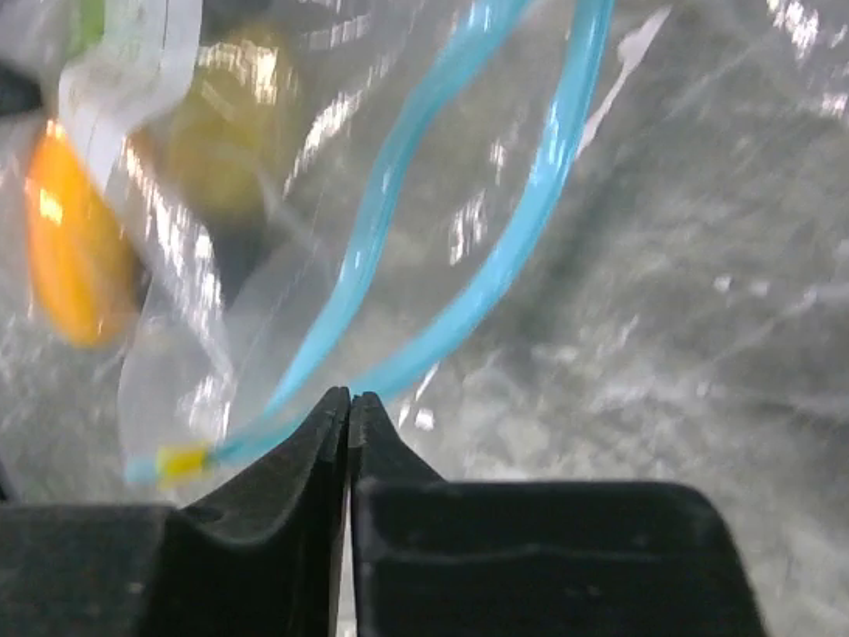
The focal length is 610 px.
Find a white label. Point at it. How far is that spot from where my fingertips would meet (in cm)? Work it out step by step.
Where the fingertips would meet: pixel (362, 397), depth: about 14.9 cm
White label: pixel (137, 72), depth: about 23.0 cm
Forward = object depth - fingertip depth = 23.0 - 14.9 = 8.1 cm
Right of the fingertips: about -8.7 cm
Down from the fingertips: about -11.4 cm
Total distance = sqrt(forward^2 + right^2 + down^2) = sqrt(8.1^2 + (-8.7)^2 + (-11.4)^2) = 16.5 cm
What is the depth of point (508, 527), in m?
0.033
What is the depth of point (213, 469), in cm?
32.5
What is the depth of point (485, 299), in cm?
24.5
